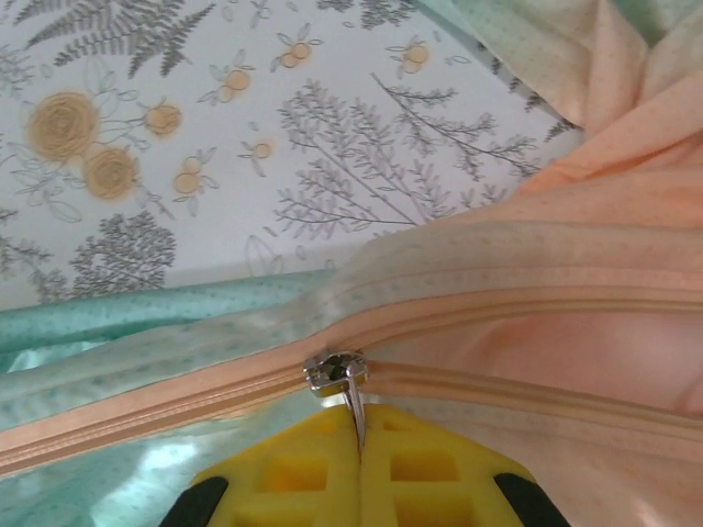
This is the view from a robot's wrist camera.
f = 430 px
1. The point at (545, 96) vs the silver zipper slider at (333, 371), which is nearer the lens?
The silver zipper slider at (333, 371) is closer to the camera.
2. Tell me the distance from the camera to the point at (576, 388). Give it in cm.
Around 15.3 centimetres.
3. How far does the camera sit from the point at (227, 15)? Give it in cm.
Roughly 23.2 centimetres.
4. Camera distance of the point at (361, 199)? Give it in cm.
The camera is 21.0 centimetres from the point at (361, 199).
